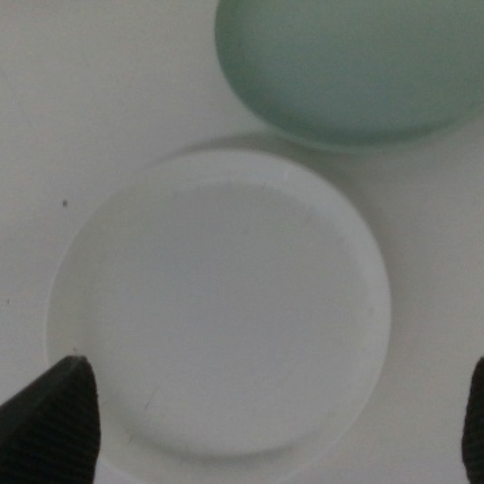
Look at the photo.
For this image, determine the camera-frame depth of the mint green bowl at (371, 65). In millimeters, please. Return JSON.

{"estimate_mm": 361}

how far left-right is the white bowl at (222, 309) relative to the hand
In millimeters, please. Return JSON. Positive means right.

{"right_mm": -21}

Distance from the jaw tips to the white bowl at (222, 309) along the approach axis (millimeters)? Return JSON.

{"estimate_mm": 202}

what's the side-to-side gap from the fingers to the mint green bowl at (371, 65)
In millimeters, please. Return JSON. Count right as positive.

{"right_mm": 66}

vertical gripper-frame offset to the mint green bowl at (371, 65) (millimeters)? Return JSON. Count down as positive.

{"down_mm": -43}

